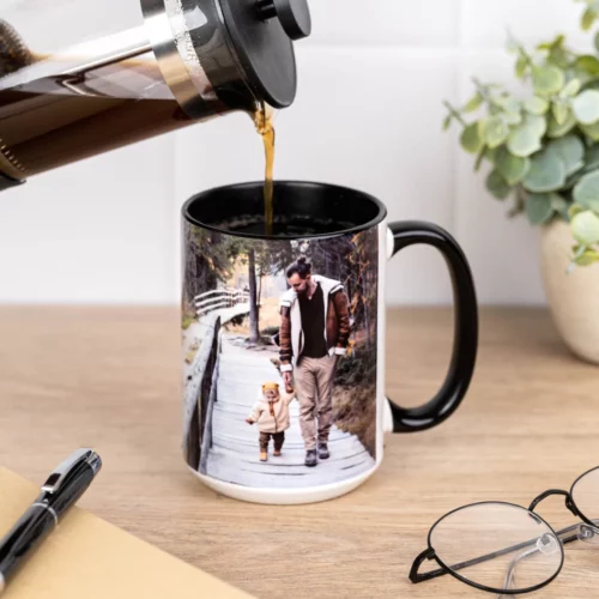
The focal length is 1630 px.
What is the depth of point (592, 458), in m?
0.71
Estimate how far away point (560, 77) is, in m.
0.77
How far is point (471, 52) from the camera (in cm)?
85.4
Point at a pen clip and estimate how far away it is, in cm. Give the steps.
Pixel: (66, 470)
Endpoints: (42, 490), (91, 449)
Span in pixels = sqrt((91 - 42)**2 + (490 - 449)**2) = 64 px
Real span ~ 2.5 cm
Distance = focal length * real span / span in pixels = 1630 * 2.5 / 64 = 63.7 cm
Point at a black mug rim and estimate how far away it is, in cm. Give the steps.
Pixel: (296, 185)
Endpoints: (181, 209), (387, 211)
Span in pixels = sqrt((387 - 181)**2 + (211 - 209)**2) = 206 px
Real span ~ 8.4 cm
Distance = focal length * real span / span in pixels = 1630 * 8.4 / 206 = 66.5 cm
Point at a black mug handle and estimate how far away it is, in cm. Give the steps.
Pixel: (461, 328)
Endpoints: (440, 228), (442, 419)
Span in pixels = sqrt((442 - 440)**2 + (419 - 228)**2) = 191 px
Real span ~ 8.2 cm
Distance = focal length * real span / span in pixels = 1630 * 8.2 / 191 = 70.0 cm
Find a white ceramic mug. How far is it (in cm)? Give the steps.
Pixel: (300, 339)
Endpoints: (285, 502), (314, 183)
Span in pixels = sqrt((314 - 285)**2 + (502 - 183)**2) = 320 px
Real span ~ 12.8 cm
Distance = focal length * real span / span in pixels = 1630 * 12.8 / 320 = 65.2 cm
